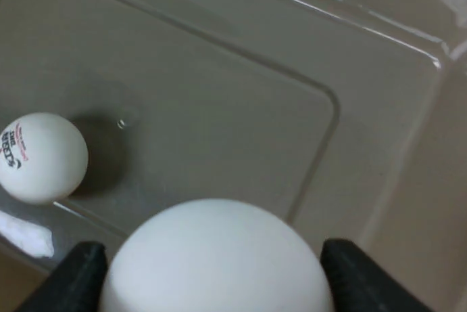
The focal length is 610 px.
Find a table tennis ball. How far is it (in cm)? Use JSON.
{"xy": [215, 294], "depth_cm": 8.8}
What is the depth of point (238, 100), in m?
0.273
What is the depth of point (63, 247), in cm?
28.3
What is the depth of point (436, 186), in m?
0.222
